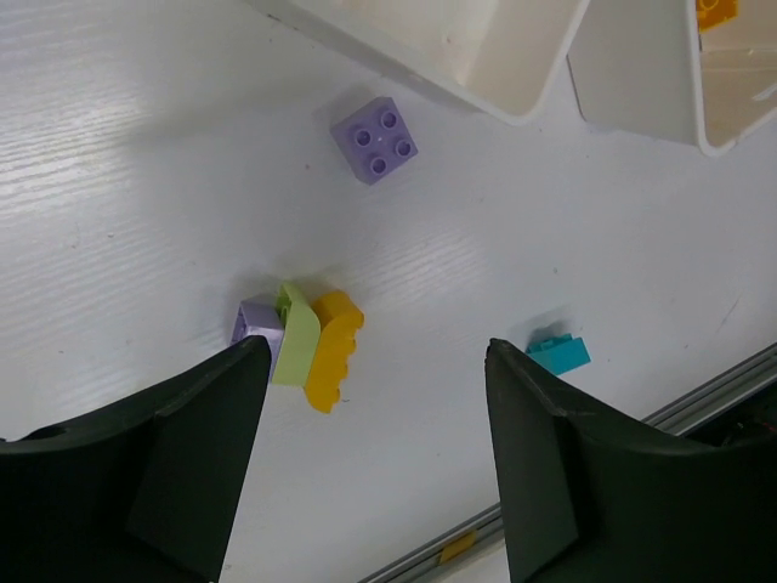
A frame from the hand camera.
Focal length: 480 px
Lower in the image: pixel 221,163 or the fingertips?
The fingertips.

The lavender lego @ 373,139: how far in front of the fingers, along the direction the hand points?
127 mm forward.

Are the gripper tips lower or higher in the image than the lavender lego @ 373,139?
Lower.

